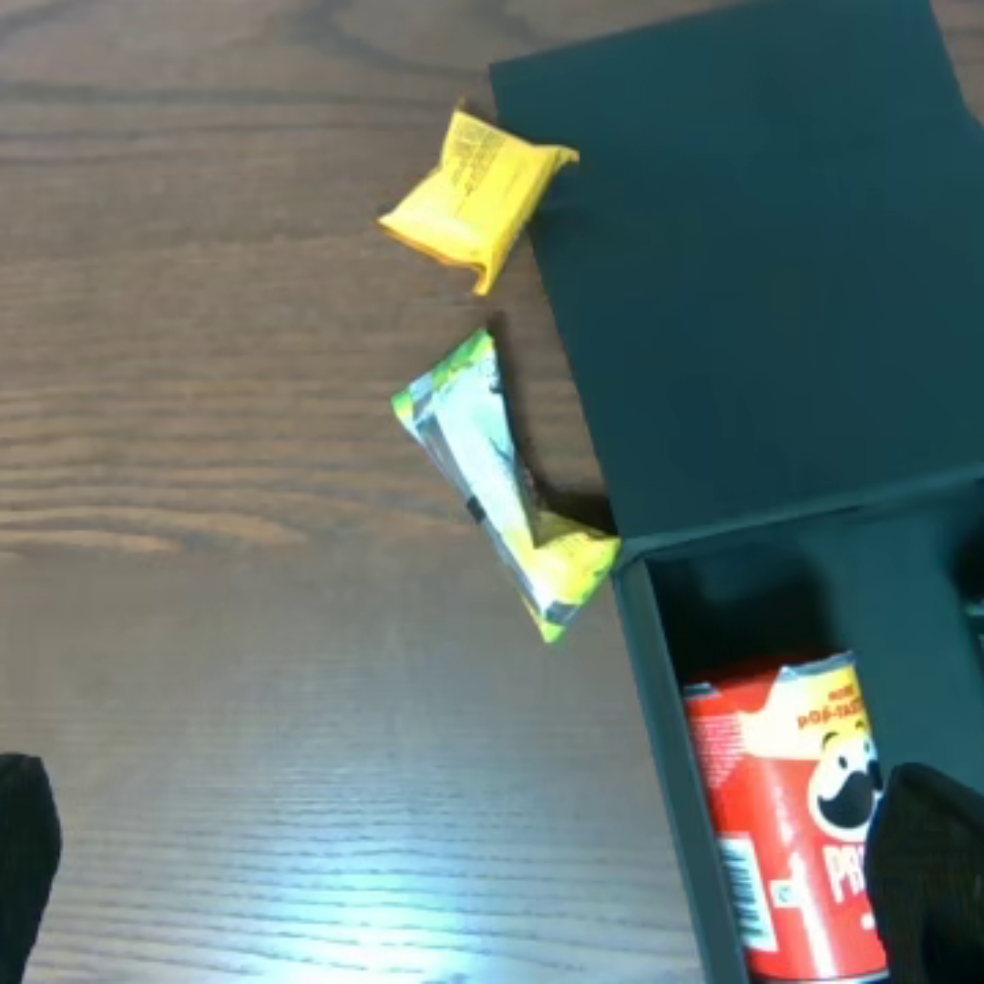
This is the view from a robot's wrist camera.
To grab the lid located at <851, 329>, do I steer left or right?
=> Right
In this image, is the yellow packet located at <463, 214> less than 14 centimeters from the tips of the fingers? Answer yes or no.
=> No
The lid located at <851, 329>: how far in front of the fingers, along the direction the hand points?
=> Roughly 253 millimeters
